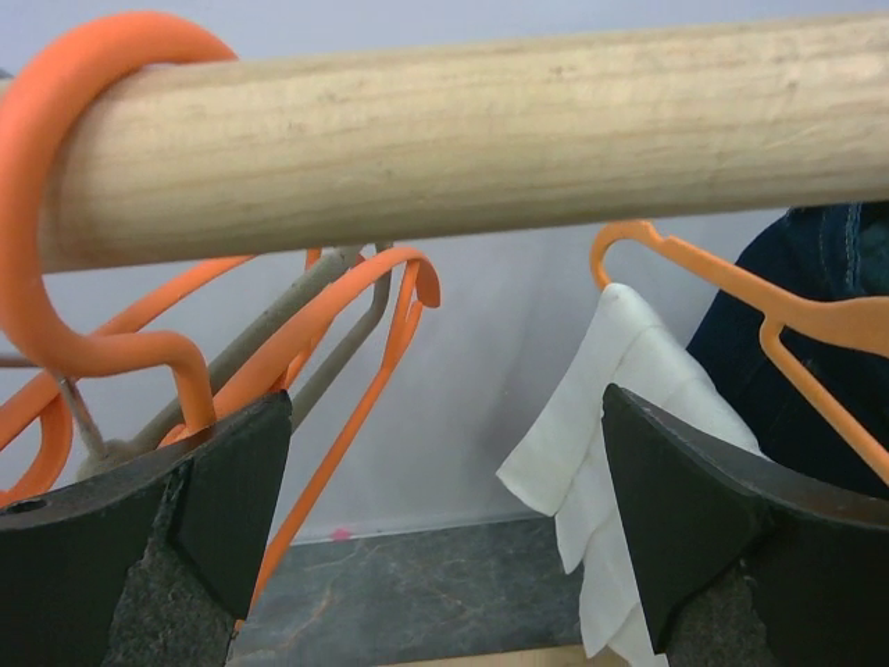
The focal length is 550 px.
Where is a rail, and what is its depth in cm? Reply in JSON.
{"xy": [486, 132], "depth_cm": 7.0}
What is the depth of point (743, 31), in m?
0.072
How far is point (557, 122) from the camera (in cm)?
7.1
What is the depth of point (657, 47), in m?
0.071
